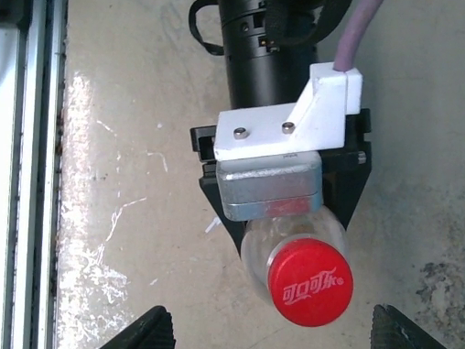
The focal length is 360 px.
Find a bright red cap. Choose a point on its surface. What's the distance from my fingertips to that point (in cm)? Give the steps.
Where the fingertips would meet: at (272, 322), depth ≈ 9.6 cm
Bright red cap: at (309, 282), depth ≈ 12.3 cm
Ahead = object depth - fingertip depth = 12.3 - 9.6 = 2.7 cm
Right of the fingertips ≈ 1.3 cm
Down from the fingertips ≈ -0.5 cm
Straight-line distance = √(ahead² + right² + down²) = √(2.7² + 1.3² + (-0.5)²) = 3.0 cm
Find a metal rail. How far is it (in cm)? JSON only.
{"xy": [10, 212], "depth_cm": 33.8}
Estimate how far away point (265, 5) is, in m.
0.19
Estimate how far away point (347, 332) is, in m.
0.38
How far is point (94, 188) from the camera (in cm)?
34.9
